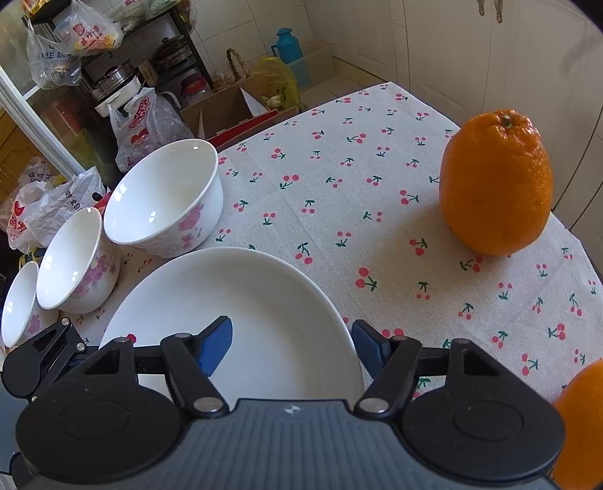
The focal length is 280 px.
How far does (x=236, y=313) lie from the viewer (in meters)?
0.17

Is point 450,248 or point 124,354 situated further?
point 450,248

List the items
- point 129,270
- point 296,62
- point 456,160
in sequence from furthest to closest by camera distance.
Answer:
point 296,62, point 129,270, point 456,160

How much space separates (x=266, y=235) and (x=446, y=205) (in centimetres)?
13.2

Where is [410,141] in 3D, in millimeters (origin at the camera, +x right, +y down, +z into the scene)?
(108, -107, 224)

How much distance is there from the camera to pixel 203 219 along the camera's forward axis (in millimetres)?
197

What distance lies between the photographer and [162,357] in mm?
78

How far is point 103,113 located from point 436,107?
56.19 inches

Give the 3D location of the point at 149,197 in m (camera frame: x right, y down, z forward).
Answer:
(-0.135, -0.058, 0.238)

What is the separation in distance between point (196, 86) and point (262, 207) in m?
1.30

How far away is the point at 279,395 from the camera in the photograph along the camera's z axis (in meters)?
0.16

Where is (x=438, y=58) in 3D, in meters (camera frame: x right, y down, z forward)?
(0.507, -0.693, 0.689)

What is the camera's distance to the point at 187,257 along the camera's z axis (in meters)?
0.17

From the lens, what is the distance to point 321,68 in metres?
1.31

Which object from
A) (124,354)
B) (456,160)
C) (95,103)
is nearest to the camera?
(124,354)

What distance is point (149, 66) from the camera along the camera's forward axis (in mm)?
997

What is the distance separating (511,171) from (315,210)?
0.14 metres

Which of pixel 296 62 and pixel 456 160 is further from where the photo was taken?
pixel 296 62

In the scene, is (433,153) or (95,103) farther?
(95,103)

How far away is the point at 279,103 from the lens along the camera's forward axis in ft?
3.46

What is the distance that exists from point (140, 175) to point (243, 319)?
0.17 m

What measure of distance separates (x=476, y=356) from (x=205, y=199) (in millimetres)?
181

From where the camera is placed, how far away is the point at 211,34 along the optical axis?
1144 mm
